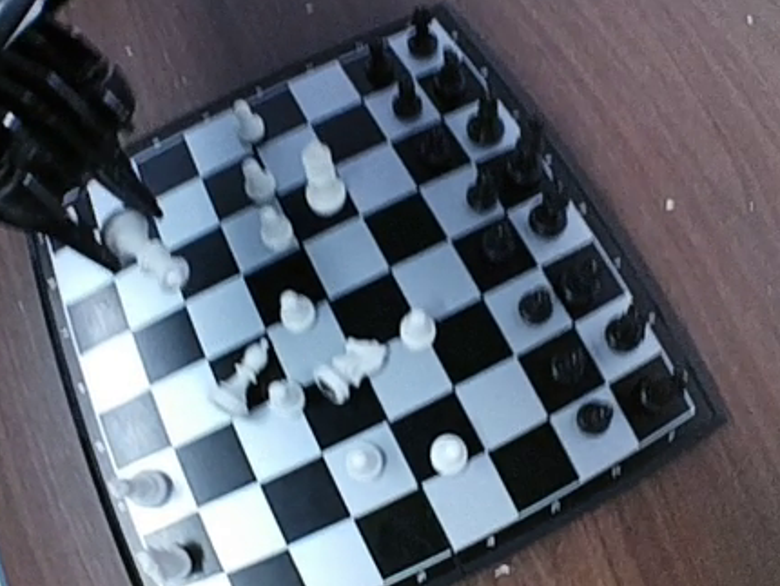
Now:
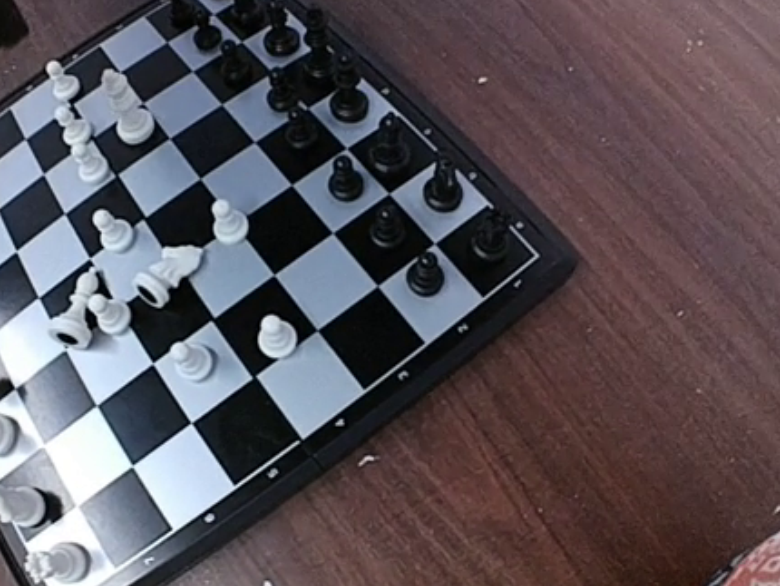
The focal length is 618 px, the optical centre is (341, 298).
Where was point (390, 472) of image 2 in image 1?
[521, 585]
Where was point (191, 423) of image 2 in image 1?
[351, 517]
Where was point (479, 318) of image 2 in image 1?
[632, 465]
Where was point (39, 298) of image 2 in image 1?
[206, 359]
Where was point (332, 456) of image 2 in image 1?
[475, 565]
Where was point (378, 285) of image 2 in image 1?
[549, 417]
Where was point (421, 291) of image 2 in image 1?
[587, 428]
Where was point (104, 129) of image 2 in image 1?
[290, 188]
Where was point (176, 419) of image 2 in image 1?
[337, 510]
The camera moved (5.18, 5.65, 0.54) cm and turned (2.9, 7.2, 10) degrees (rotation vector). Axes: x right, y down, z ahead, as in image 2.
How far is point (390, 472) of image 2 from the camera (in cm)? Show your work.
Same point in image 1: (521, 585)
Lens distortion: too large to triangulate
Estimated depth: about 24.8 cm
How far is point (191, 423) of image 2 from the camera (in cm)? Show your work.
Same point in image 1: (351, 517)
Lens distortion: too large to triangulate
Estimated depth: about 24.4 cm
